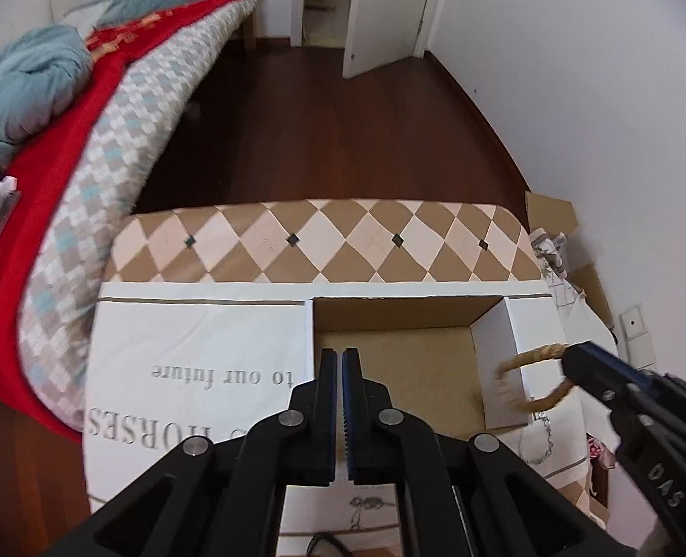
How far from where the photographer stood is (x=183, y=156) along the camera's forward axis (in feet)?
3.293

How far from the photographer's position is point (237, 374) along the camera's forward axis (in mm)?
265

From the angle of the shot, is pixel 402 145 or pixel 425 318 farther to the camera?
pixel 402 145

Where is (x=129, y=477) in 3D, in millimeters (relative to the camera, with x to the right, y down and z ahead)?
(-205, 193, 194)

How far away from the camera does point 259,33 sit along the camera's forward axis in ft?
4.969

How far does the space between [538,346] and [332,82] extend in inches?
62.05

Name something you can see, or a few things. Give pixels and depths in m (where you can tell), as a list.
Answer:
- bed [35,147]
- open cardboard box [493,352]: 0.266 m
- open door [384,3]

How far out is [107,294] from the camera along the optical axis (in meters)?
0.279

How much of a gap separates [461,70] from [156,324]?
74.28 inches

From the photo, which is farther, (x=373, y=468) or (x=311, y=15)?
(x=311, y=15)

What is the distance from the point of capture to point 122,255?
30.4 cm

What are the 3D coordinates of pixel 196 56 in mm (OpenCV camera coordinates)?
(-406, -620, 616)

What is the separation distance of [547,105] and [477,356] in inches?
43.62

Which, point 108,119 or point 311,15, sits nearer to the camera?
point 108,119

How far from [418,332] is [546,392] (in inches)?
7.19

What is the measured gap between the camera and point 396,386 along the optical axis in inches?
10.85

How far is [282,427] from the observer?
0.244ft

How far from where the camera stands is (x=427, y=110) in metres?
1.348
